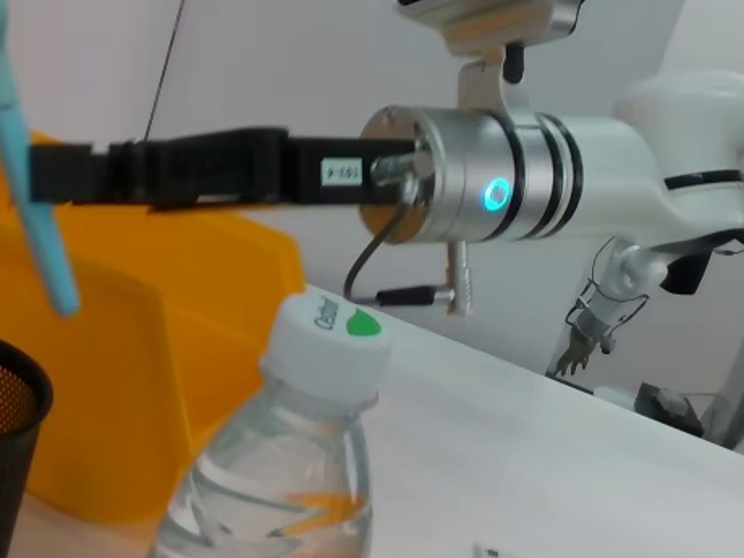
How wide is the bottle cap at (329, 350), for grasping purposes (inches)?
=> 1.2 inches.
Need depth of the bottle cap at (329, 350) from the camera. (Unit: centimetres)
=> 24.3 centimetres.
